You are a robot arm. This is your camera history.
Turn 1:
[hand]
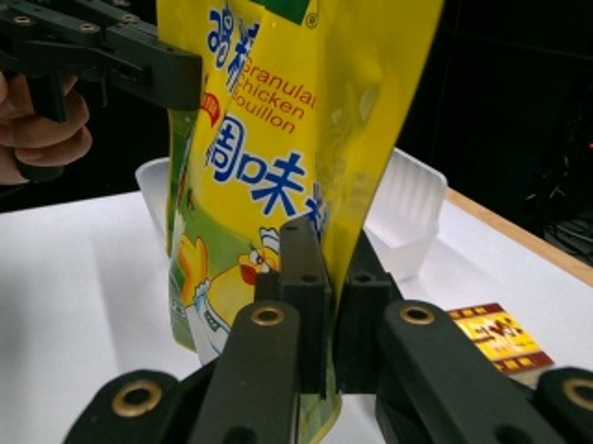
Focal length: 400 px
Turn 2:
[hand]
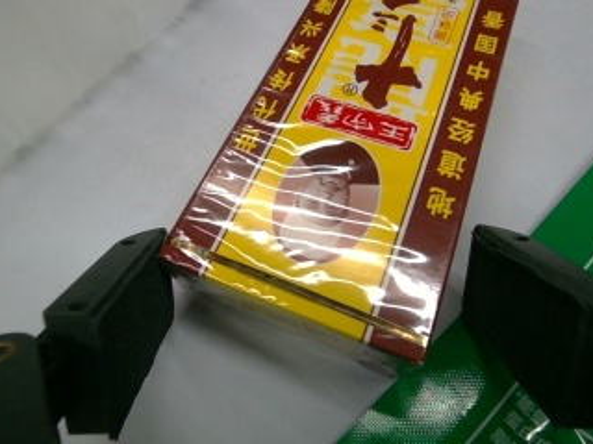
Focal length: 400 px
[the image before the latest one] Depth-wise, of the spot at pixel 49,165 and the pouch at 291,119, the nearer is the pouch at 291,119.
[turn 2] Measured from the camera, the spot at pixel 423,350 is 7.1 cm away.
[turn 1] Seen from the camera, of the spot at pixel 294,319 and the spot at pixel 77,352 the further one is the spot at pixel 77,352.
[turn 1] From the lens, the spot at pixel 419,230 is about 37.9 cm away.
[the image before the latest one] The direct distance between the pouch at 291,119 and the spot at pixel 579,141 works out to 197.4 cm.
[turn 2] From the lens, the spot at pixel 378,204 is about 8.2 cm away.
